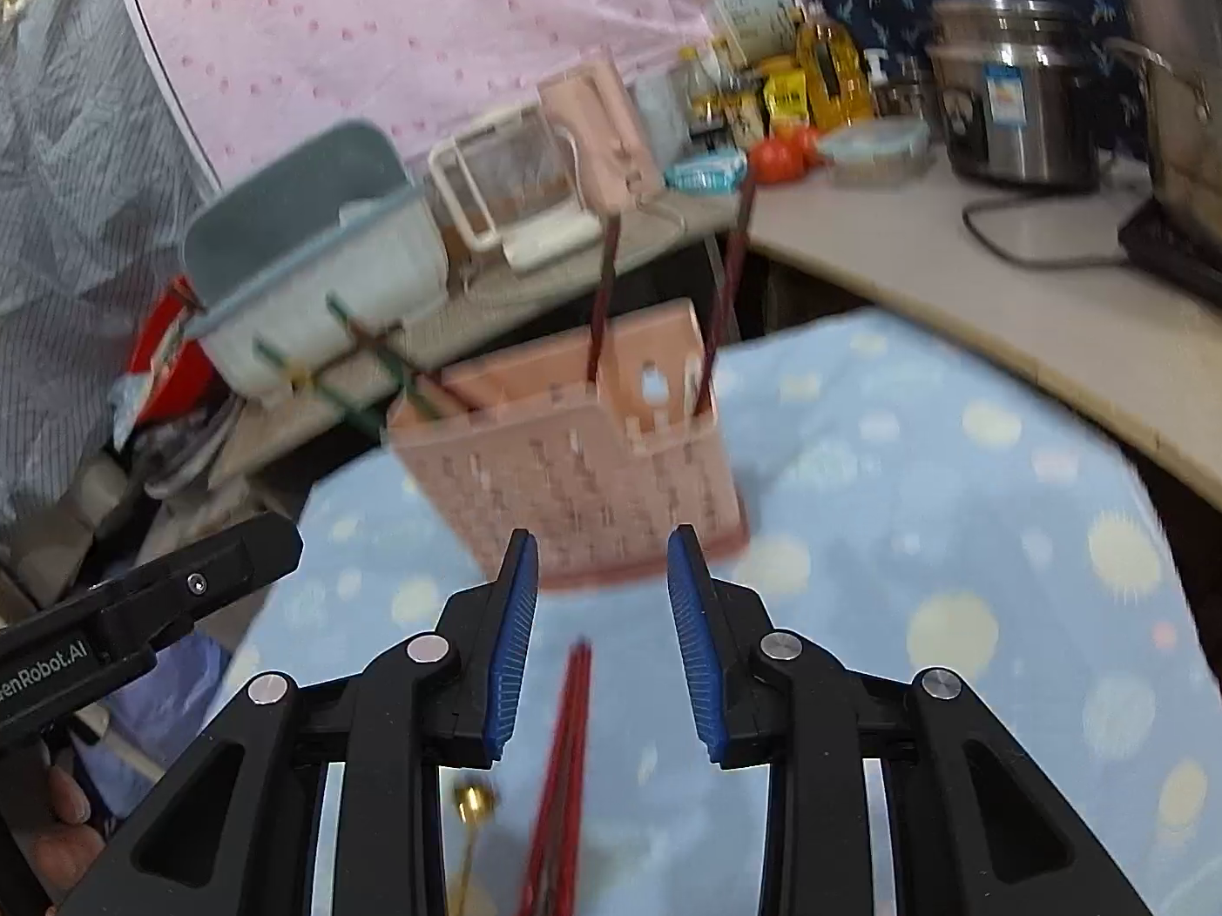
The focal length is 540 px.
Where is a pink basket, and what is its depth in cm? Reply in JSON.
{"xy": [600, 470], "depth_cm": 28.6}
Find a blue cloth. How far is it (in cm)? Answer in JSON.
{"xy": [935, 513], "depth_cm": 28.7}
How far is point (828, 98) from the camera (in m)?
0.73
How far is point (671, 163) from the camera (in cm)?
96.6
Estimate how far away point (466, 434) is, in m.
0.28
